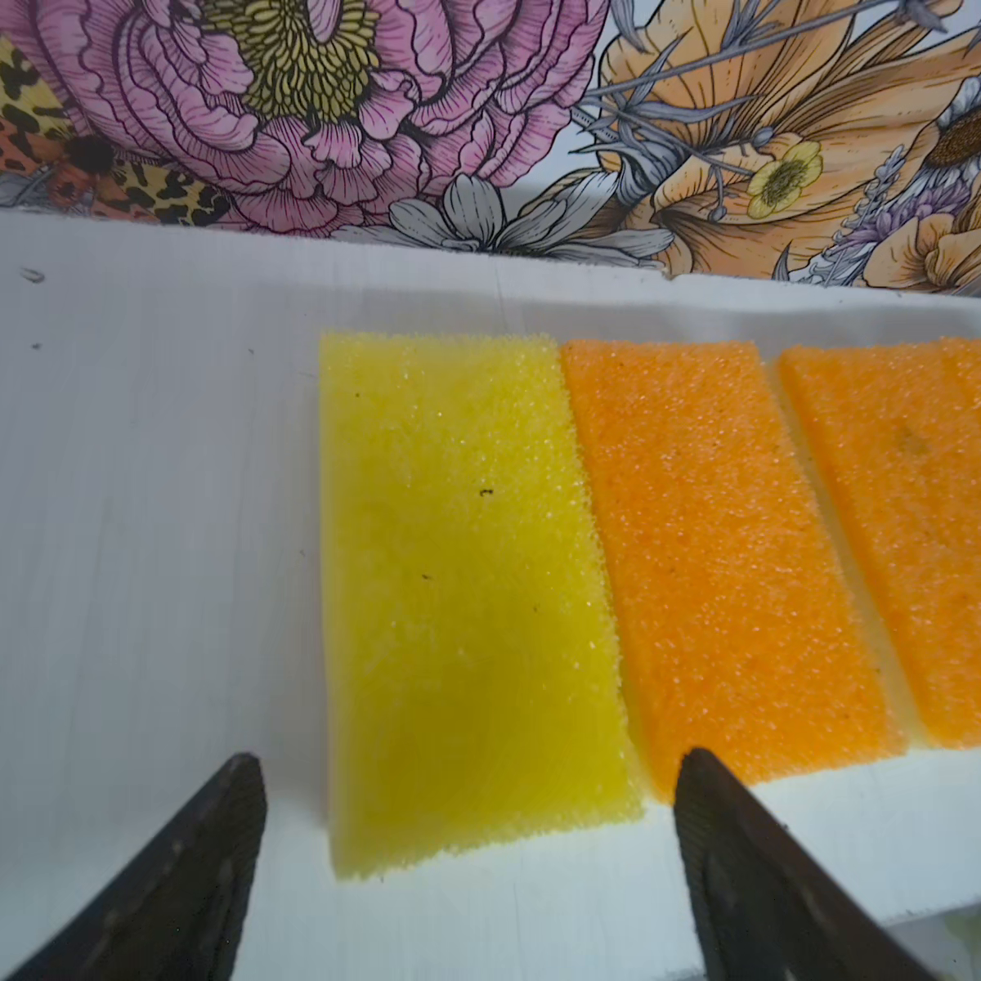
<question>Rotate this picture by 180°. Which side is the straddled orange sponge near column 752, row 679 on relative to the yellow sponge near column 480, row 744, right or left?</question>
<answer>left</answer>
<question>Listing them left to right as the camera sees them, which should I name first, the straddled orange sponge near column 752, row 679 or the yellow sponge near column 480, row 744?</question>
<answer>the yellow sponge</answer>
